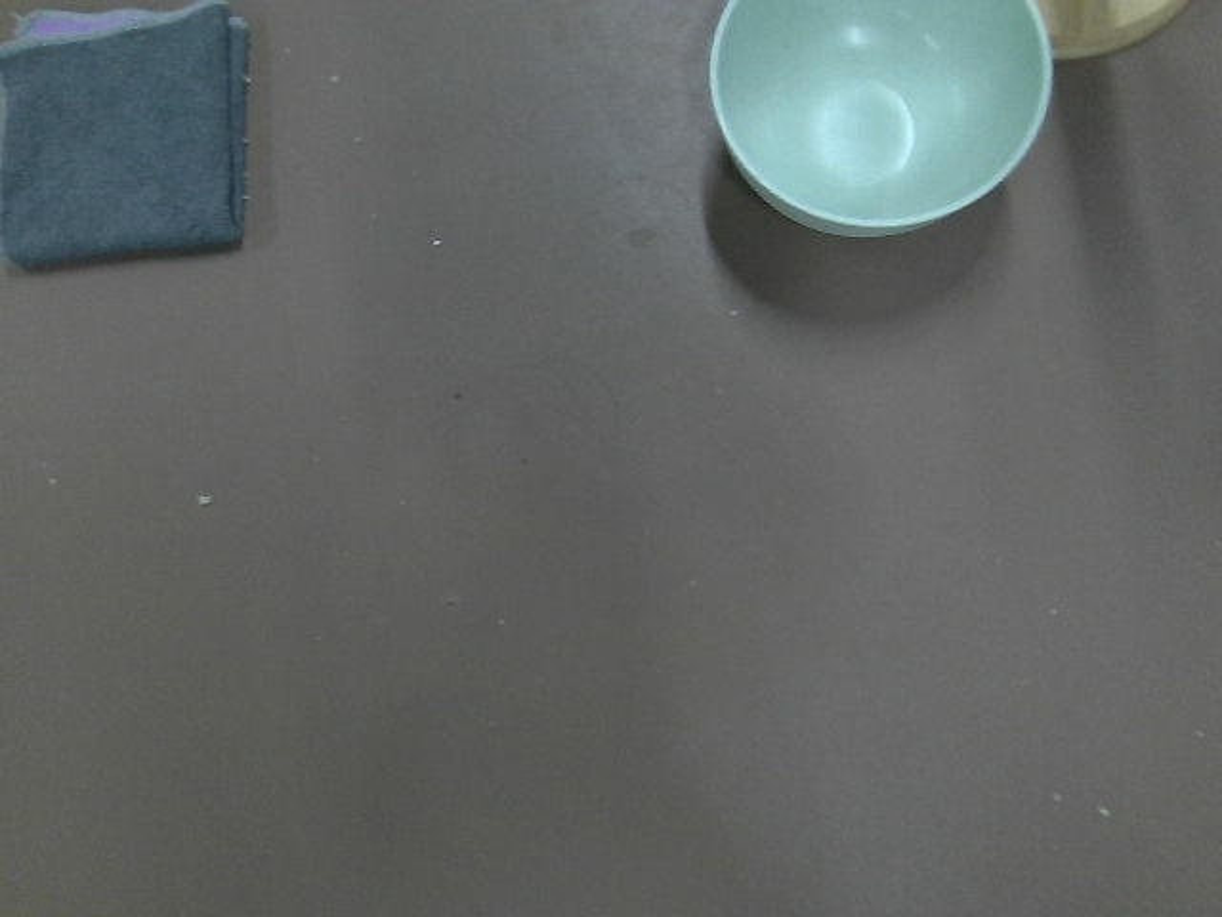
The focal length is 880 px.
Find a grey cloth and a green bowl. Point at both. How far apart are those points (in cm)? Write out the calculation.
Grey cloth: at (117, 136), depth ≈ 43.2 cm
Green bowl: at (879, 106), depth ≈ 40.1 cm
Offset across the image ≈ 36.4 cm
Depth offset = 43.2 - 40.1 = 3.1 cm
Straight-line distance = √(offset across the image² + depth offset²) = √(36.4² + 3.1²) = 36.5 cm
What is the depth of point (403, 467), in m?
0.41
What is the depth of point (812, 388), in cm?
39.6
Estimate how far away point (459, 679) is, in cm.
39.2
